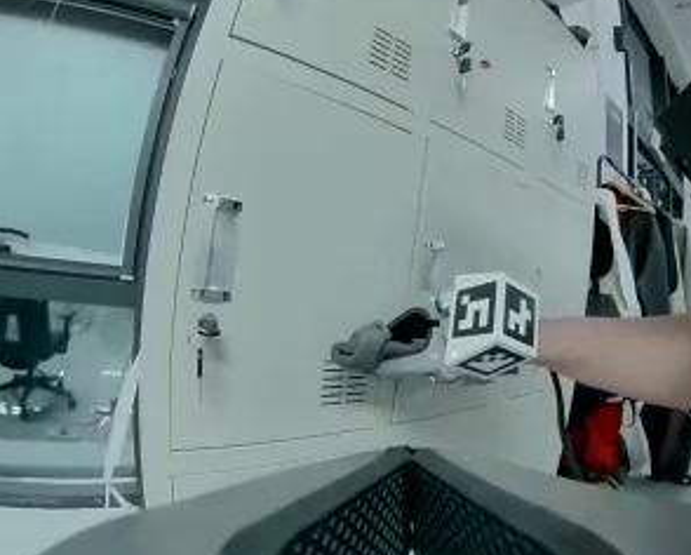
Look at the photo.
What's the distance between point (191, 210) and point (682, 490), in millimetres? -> About 2135 mm
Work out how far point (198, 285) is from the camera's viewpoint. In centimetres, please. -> About 36.0 cm
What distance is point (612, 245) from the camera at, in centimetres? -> About 112.3 cm
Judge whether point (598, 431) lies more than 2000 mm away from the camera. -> No
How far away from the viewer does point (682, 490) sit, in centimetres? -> About 105.4 cm
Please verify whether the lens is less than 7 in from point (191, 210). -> No
